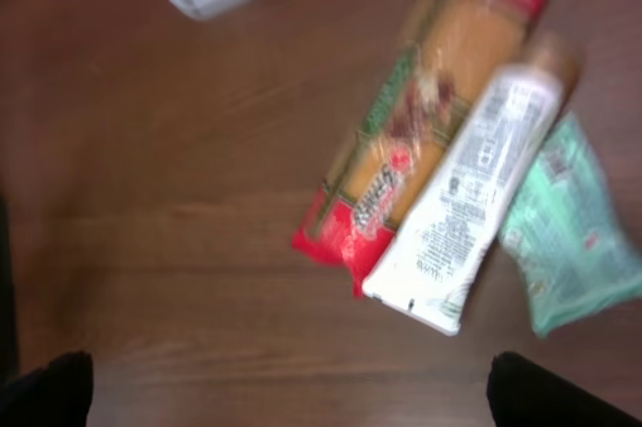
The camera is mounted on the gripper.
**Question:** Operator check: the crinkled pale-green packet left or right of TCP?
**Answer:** right

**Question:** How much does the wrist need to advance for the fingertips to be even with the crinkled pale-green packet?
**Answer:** around 6.4in

